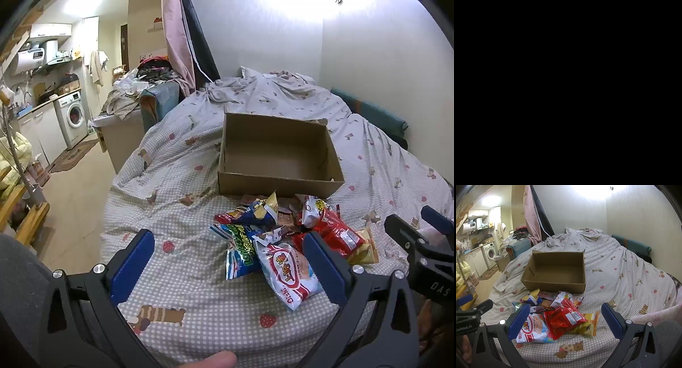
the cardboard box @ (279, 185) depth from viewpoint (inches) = 13.8
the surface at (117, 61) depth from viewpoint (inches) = 93.3
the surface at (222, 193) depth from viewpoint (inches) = 15.8
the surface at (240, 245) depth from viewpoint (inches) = 9.5
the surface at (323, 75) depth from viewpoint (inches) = 57.9
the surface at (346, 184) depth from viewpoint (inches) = 16.7
